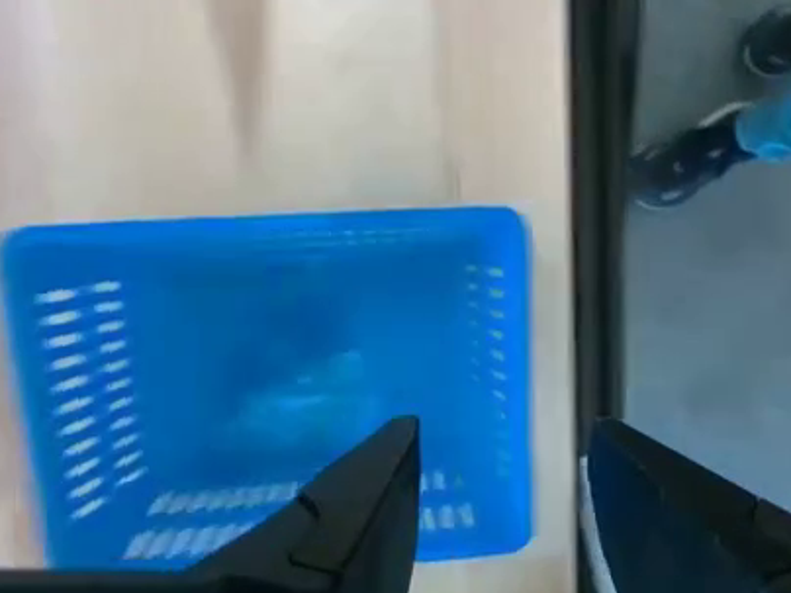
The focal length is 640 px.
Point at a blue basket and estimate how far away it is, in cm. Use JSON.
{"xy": [269, 380], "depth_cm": 25.1}
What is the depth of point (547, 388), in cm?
26.8
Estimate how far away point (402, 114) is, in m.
0.241
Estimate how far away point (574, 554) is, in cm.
28.4
